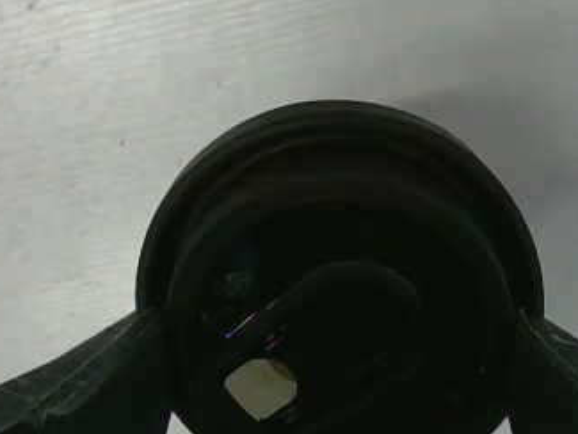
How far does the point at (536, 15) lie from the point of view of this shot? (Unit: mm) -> ~226 mm
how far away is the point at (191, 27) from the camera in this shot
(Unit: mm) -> ~235 mm
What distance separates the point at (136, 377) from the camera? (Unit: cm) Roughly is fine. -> ~13 cm
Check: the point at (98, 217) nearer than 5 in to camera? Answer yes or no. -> No
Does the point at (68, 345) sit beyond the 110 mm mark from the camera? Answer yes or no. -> Yes
